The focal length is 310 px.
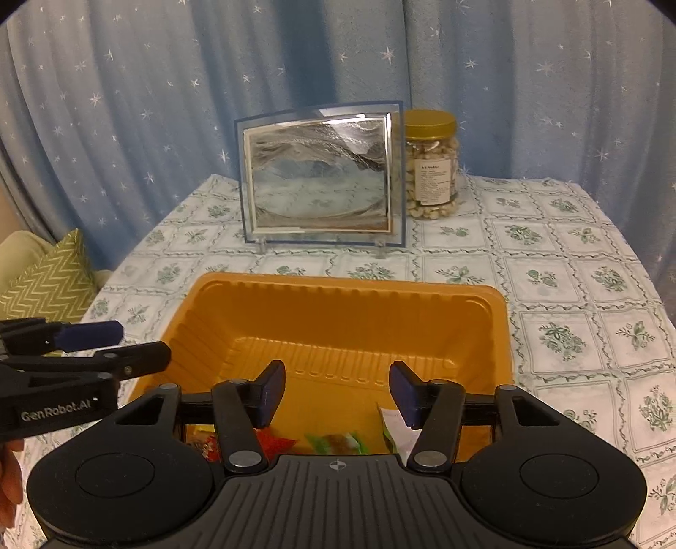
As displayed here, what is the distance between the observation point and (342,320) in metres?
0.261

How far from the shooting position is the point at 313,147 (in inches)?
13.60

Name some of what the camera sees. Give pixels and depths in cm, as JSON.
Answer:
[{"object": "green-wrapped candy", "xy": [337, 444], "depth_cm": 21.2}]

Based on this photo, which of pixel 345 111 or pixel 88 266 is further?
pixel 88 266

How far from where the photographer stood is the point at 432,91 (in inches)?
17.17

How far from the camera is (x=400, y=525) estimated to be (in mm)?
40

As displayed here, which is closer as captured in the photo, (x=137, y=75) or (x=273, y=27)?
(x=273, y=27)

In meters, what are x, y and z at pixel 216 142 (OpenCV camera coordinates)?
(-0.252, -0.313, 0.574)

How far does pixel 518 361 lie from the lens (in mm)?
240

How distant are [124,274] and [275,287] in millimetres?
351

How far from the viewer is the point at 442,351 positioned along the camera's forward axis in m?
0.251

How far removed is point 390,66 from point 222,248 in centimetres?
38.9

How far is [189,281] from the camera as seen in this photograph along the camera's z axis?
15.61 inches

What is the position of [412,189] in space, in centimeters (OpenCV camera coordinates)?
(9.9, -13.5, 39.3)

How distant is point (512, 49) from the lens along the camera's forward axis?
35.4 centimetres

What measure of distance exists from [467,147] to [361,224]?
338 millimetres

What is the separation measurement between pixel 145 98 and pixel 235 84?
0.233 meters

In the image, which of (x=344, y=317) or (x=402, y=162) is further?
(x=402, y=162)
